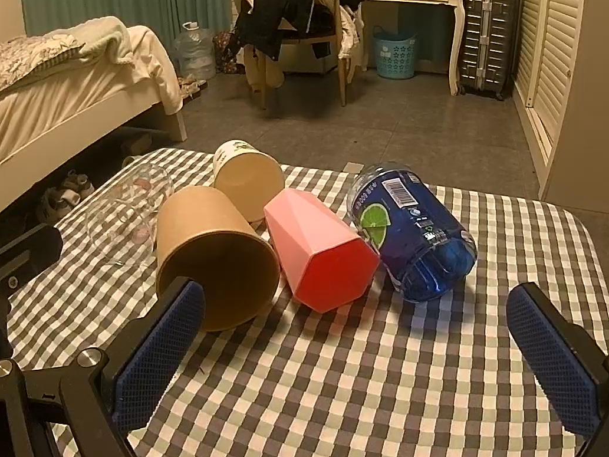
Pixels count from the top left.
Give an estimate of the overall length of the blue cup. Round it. 5 in
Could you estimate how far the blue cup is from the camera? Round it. 10 in
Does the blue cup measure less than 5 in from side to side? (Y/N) Y
